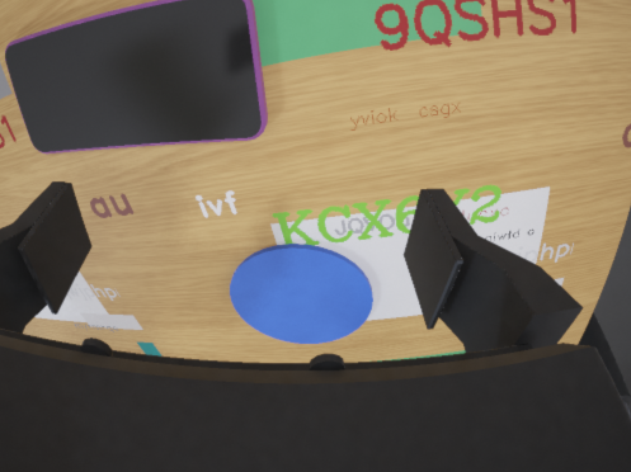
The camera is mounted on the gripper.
**Question:** distance gripper fingertips→the phone? [mm] Just the number.
**Answer:** 109

**Question:** Quick check: fingertips to the coaster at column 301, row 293, along the approach axis, how far? [mm] Just the number.
**Answer:** 85

**Question:** Would the point at column 90, row 284 remain out ahead of the end effector after it moves 270 millimeters forward?
**Answer:** No.

**Question:** How far do the fingertips need to slide left or right to match up with the point at column 131, row 171? [mm]
**Answer:** left: 76

**Question:** Is the coaster further left than the gripper is?
**Answer:** No.

**Question:** Does the point at column 409, row 37 appear on the left or right relative to the tool tip?
**Answer:** right

**Question:** how far forward must the claw go to be level with the point at column 131, row 171
[mm] Just the number.
**Answer:** 103

